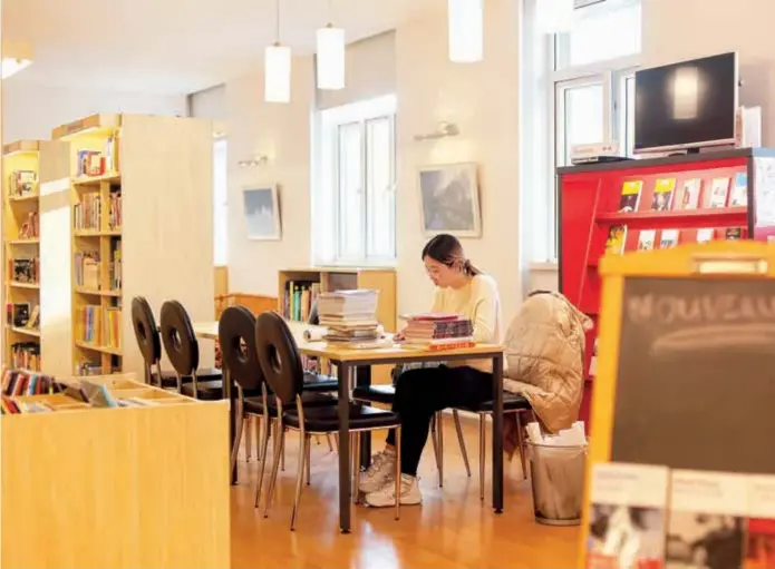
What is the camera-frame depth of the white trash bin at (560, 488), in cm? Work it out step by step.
Edges: (556, 446), (556, 524)
Actual size parallel to the image plane ≈ 34.7 cm
Size in pixels = 524 − 446 = 78 px
Focal length ≈ 1120 px
Depth = focal length × actual size ÷ size in pixels = 1120 × 34.7 ÷ 78 = 498.3 cm
